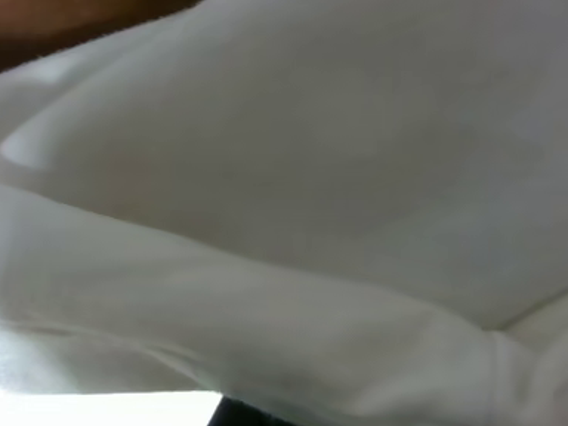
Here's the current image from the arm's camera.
Tell me the distance from the camera to pixel [201, 253]. In cm, please. A rough figure will do.
Answer: ~9 centimeters
Determine whether pixel [56, 232] is positioned at a distance of less than 5 centimeters from the camera.
Answer: No
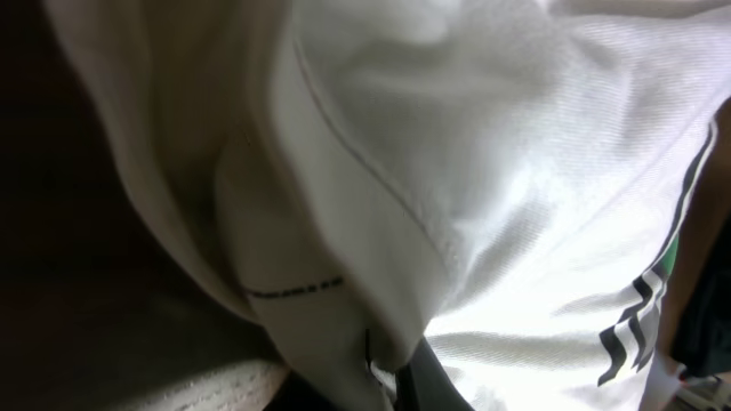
Tell me the distance from the camera to pixel [312, 115]. In cm, please. A rough figure will do.
Answer: ~8 centimeters
Determine whether pixel [165, 159] is positioned at a distance of less than 3 centimeters from the camera.
Answer: No
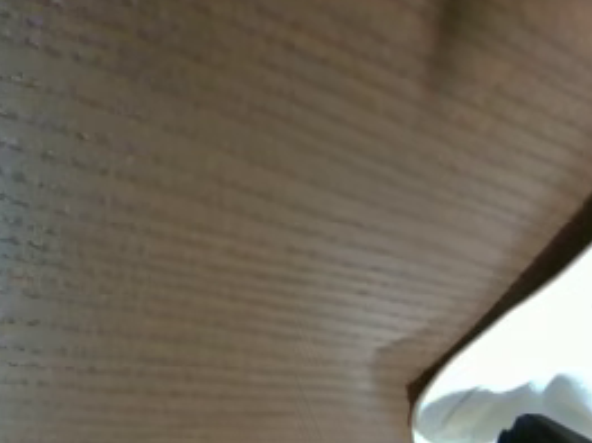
Tell me the distance from the camera to pixel [442, 311]. In cm, please. A rough figure will do.
Answer: ~17 centimeters
Determine whether pixel [552, 77] is positioned at a distance of less than 30 centimeters from the camera.
Answer: Yes
